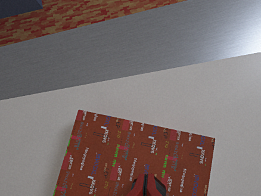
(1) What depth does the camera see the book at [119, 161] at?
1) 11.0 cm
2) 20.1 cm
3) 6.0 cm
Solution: 2
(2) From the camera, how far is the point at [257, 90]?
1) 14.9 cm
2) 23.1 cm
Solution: 2
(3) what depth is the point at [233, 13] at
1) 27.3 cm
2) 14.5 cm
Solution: 1
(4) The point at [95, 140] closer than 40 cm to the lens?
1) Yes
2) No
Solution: 1
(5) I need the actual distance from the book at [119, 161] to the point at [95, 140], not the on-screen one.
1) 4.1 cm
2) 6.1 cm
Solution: 1
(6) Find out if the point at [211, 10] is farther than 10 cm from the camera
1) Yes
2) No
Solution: 1
